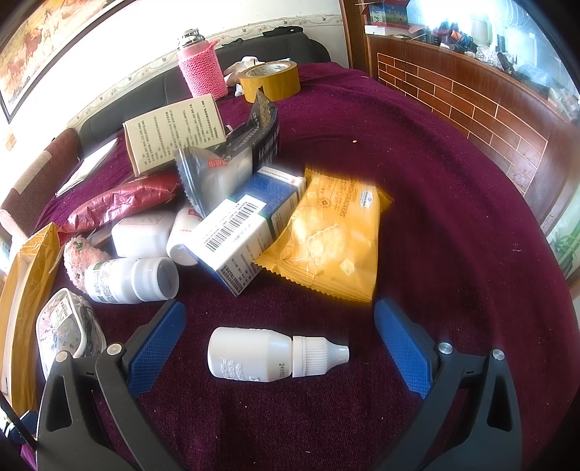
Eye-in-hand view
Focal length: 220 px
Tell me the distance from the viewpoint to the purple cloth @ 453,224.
About 12.2 centimeters
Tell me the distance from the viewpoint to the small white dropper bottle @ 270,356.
About 8.5 centimeters
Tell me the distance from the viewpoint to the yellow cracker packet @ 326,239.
About 11.5 centimeters
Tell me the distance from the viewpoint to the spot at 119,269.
About 12.0 centimeters
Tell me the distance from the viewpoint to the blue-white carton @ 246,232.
About 11.5 centimeters
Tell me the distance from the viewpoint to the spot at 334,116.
About 24.4 centimeters
